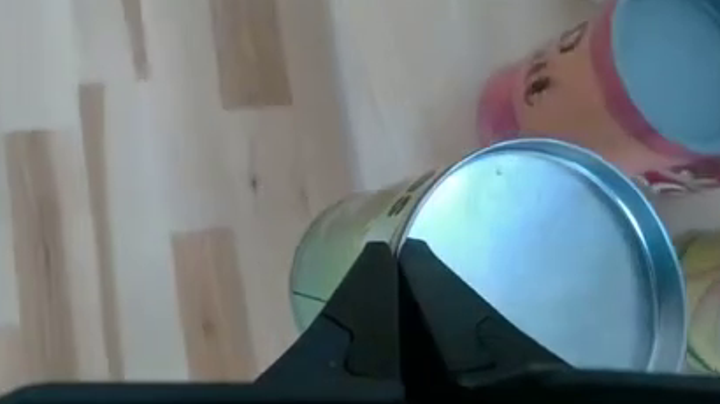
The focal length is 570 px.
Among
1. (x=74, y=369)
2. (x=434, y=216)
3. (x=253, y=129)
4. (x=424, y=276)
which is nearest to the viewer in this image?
(x=424, y=276)

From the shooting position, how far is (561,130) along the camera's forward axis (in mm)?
210

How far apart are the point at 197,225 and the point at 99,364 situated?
94mm

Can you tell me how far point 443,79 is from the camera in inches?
9.84

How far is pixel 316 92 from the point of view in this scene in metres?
0.381

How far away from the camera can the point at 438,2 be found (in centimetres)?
25.5

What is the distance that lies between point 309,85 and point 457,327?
1.067 ft

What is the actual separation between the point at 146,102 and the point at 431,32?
0.187 m

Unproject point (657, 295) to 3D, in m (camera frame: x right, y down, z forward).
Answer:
(0.069, 0.022, 0.137)

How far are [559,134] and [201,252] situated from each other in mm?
219

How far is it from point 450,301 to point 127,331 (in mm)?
287

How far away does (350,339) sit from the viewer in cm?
6.7

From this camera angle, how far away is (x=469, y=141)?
0.819ft

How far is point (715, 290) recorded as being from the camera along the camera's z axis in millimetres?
241

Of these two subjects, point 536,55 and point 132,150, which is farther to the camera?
point 132,150

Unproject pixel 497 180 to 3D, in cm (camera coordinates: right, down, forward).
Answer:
(3.0, -0.5, 12.9)

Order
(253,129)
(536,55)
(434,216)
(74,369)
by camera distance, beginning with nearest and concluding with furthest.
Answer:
(434,216)
(536,55)
(74,369)
(253,129)

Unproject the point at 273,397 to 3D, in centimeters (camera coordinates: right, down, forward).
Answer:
(-0.5, 1.2, 3.4)

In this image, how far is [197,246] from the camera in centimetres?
34.0

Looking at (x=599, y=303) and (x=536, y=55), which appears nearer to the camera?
(x=599, y=303)

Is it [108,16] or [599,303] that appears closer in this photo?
[599,303]

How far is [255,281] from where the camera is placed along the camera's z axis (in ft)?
1.145

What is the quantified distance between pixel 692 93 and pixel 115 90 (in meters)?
0.299
